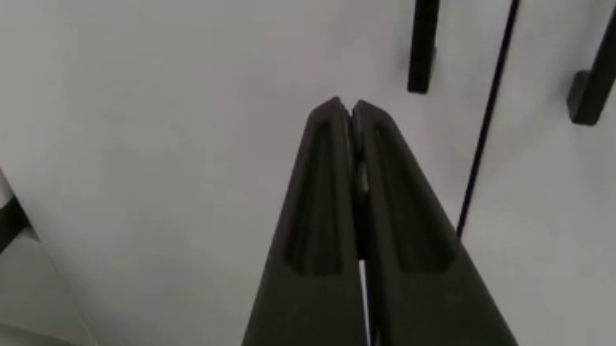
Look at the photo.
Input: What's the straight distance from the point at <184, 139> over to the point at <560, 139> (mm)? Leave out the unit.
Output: 242
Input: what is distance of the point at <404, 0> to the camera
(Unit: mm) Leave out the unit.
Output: 247
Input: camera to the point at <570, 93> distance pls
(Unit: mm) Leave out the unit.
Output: 258
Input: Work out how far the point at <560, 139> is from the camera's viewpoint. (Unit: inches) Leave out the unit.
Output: 11.2
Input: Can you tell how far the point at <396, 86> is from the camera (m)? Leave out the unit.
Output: 0.284
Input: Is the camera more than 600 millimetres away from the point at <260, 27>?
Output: no
